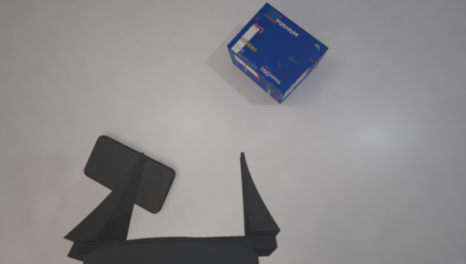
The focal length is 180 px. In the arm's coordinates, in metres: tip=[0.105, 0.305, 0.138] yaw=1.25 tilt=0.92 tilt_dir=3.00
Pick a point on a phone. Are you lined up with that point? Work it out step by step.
Phone: at (117, 163)
Going straight down, the gripper lands at: (229, 151)
Offset right in the picture ≈ -0.190 m
Offset up in the picture ≈ -0.019 m
Picture right, in the arm's axes = (cos(yaw), sin(yaw)) = (cos(1.25), sin(1.25)) = (0.315, 0.949)
Picture up, in the arm's axes = (-sin(yaw), cos(yaw)) = (-0.949, 0.315)
Move = offset right · picture right + offset up · picture up = -0.190 · (0.315, 0.949) + (-0.019) · (-0.949, 0.315) = (-0.042, -0.186) m
Target = tip + move = (0.105, 0.305) + (-0.042, -0.186) = (0.063, 0.119) m
Length of the move = √((-0.042)² + (-0.186)²) = 0.191 m
Lined up (within 0.02 m)? 0.191 ≥ 0.02, so no
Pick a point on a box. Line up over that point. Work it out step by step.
Box: at (275, 52)
Going straight down, the gripper lands at: (229, 151)
Offset right in the picture ≈ 0.069 m
Offset up in the picture ≈ 0.127 m
Picture right, in the arm's axes = (cos(yaw), sin(yaw)) = (cos(1.25), sin(1.25)) = (0.315, 0.949)
Picture up, in the arm's axes = (-sin(yaw), cos(yaw)) = (-0.949, 0.315)
Move = offset right · picture right + offset up · picture up = 0.069 · (0.315, 0.949) + 0.127 · (-0.949, 0.315) = (-0.099, 0.105) m
Target = tip + move = (0.105, 0.305) + (-0.099, 0.105) = (0.006, 0.410) m
Length of the move = √((-0.099)² + 0.105²) = 0.144 m
Lined up before the move (within 0.02 m)? 0.144 ≥ 0.02, so no
